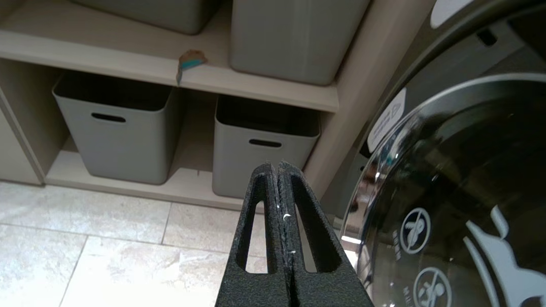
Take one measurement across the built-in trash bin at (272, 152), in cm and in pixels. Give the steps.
Physical size ≈ 23.7 cm
Endpoints: (214, 144), (307, 157)
Size in the image = √((307 − 214)² + (157 − 144)²) = 94 px
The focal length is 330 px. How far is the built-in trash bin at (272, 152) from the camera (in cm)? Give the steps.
Depth = focal length × physical size / size in the image = 330 × 23.7 / 94 = 83.2 cm
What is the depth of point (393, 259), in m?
0.42
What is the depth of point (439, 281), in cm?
33.0
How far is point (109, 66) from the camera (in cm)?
65.9
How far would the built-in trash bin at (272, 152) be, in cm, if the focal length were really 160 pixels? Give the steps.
Depth = focal length × physical size / size in the image = 160 × 23.7 / 94 = 40.3 cm
